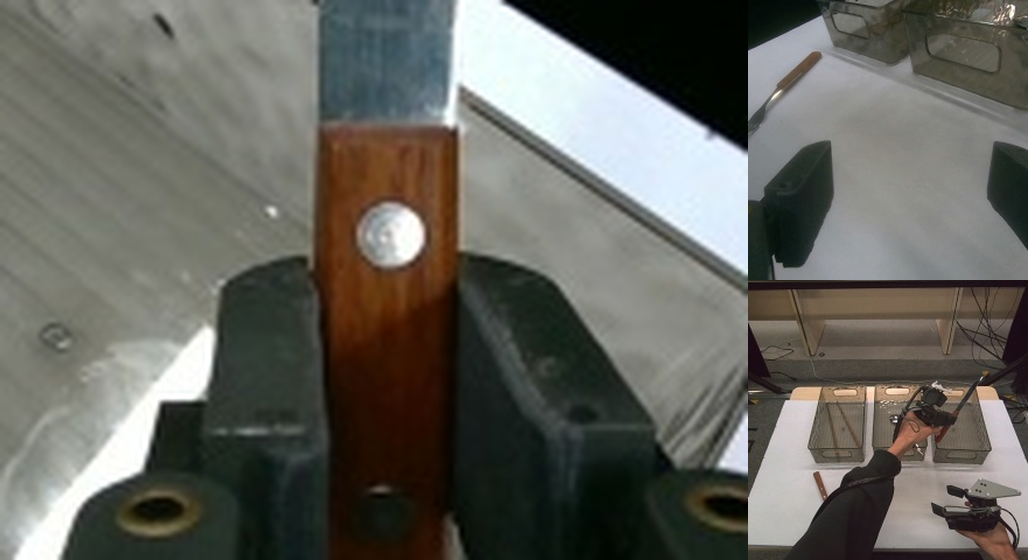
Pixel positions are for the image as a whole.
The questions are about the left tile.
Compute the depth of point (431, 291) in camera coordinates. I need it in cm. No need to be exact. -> 9 centimetres.
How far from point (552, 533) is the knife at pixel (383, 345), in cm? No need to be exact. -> 3 centimetres.
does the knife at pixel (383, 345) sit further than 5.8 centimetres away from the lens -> Yes.
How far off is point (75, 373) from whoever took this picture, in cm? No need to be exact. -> 25 centimetres.
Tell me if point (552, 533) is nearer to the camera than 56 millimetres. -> No.
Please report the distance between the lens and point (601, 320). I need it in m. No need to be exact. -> 0.25 metres.
